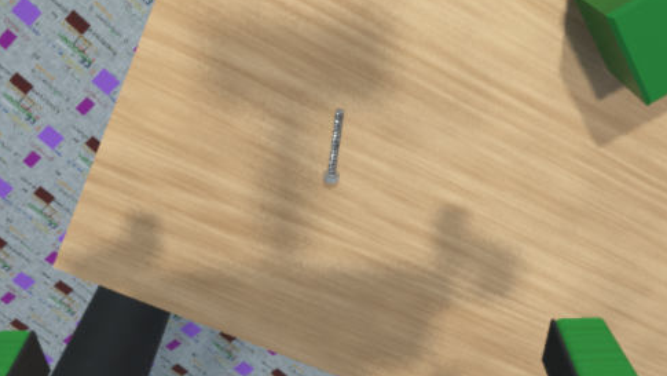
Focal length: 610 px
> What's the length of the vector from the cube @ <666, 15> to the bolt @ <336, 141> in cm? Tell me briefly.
distance from the cube @ <666, 15> to the bolt @ <336, 141> is roughly 10.3 centimeters
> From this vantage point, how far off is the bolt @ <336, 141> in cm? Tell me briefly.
The bolt @ <336, 141> appears at a camera distance of 20.5 centimeters.
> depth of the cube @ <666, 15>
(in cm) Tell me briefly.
In this image, the depth of the cube @ <666, 15> is roughly 15.5 centimeters.
